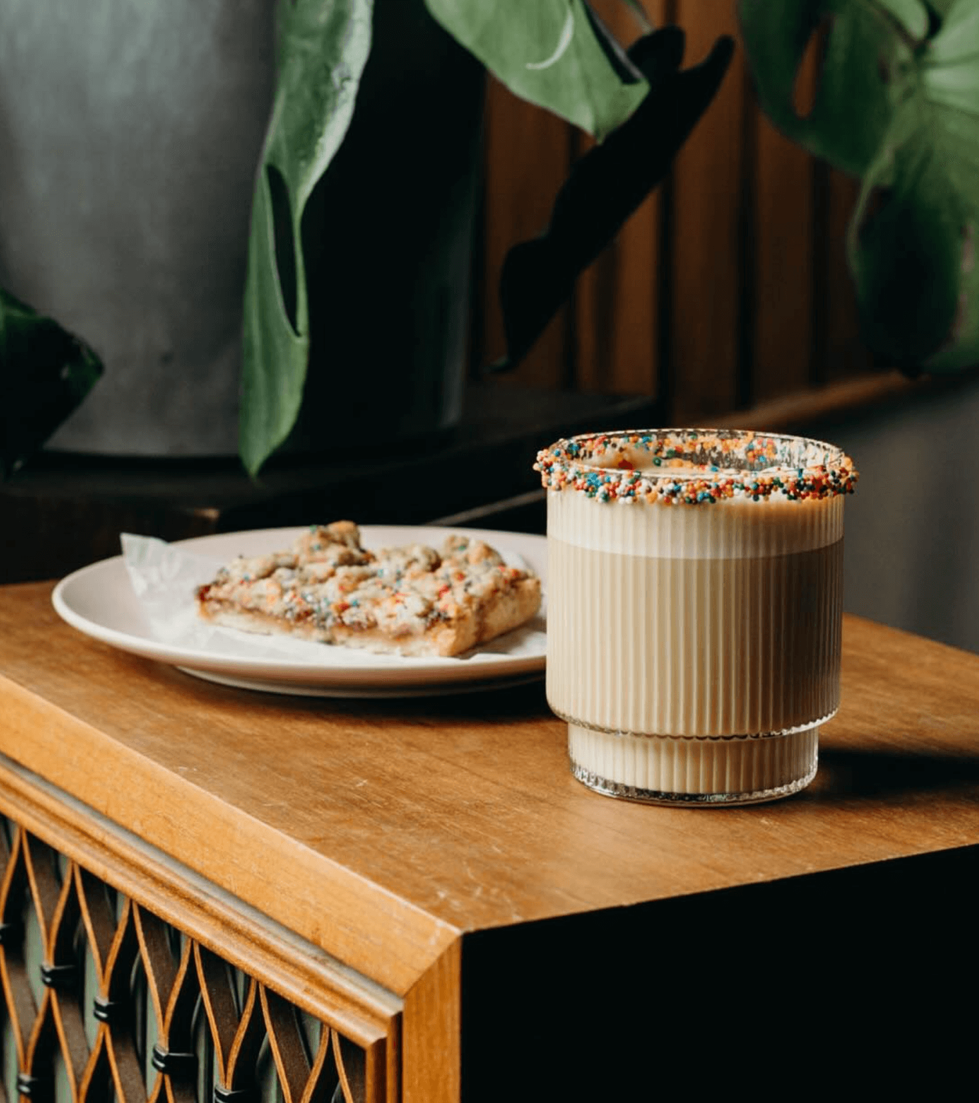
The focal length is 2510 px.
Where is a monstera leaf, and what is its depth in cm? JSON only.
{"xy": [606, 185], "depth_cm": 97.1}
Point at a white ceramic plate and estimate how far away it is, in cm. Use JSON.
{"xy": [297, 658], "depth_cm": 79.0}
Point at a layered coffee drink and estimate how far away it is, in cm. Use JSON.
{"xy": [693, 609], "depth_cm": 67.8}
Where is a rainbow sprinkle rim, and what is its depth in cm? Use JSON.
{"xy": [695, 467], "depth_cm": 72.8}
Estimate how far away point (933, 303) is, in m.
1.098
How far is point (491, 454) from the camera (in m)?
1.160
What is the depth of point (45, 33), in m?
1.051
